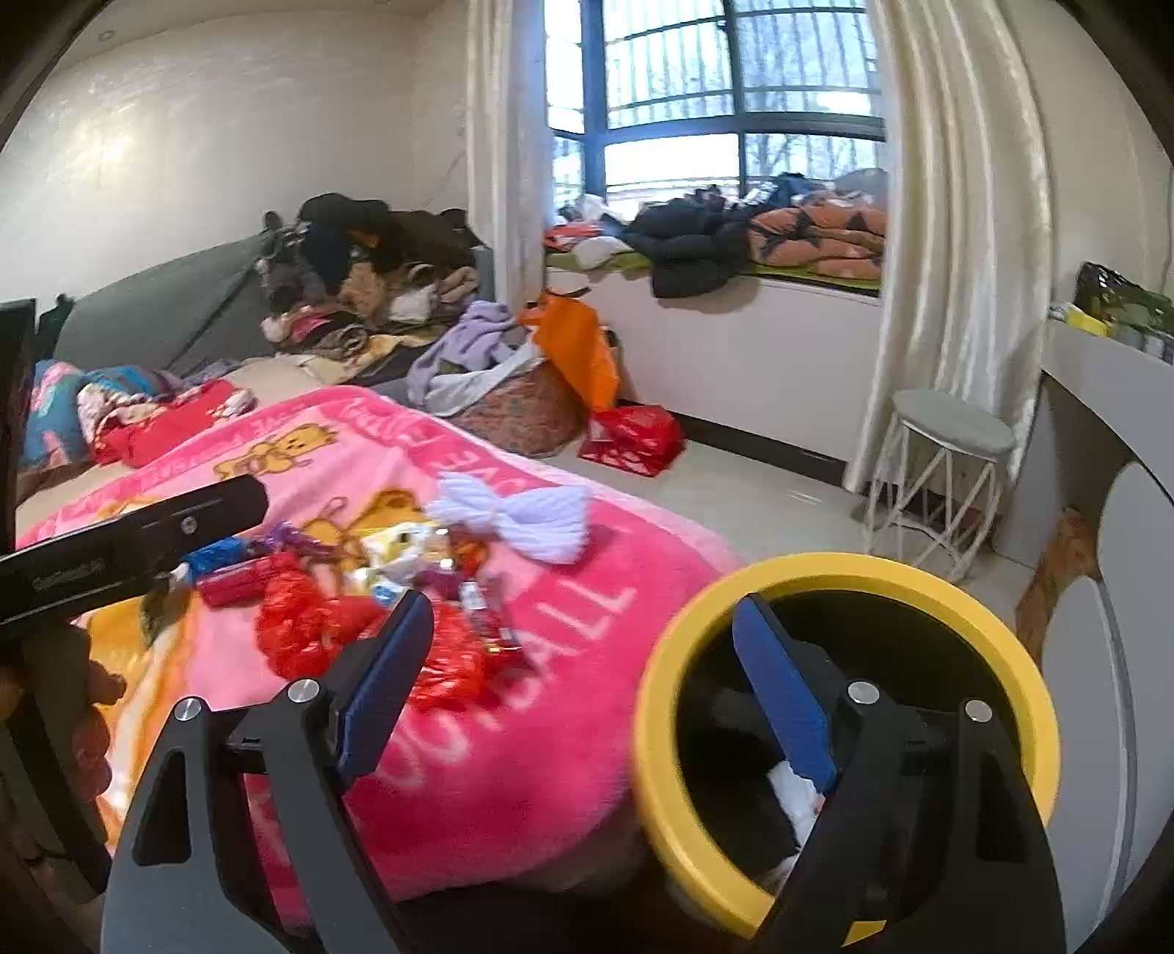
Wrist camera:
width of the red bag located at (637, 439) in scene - 0.35 meters
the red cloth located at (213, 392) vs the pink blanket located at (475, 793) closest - the pink blanket
